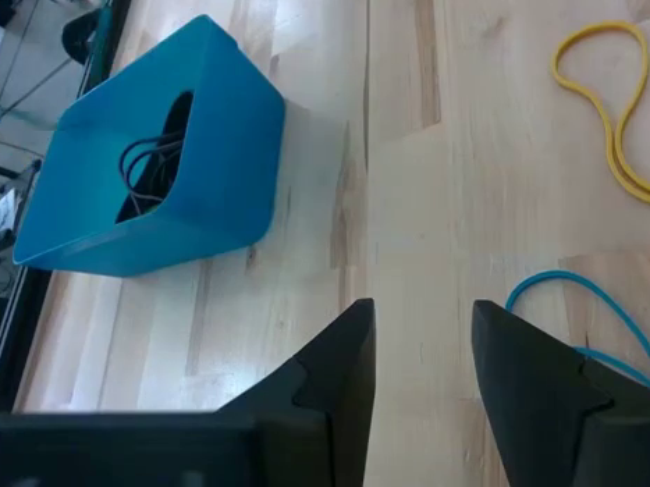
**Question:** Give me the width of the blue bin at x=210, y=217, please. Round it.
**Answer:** 7 in

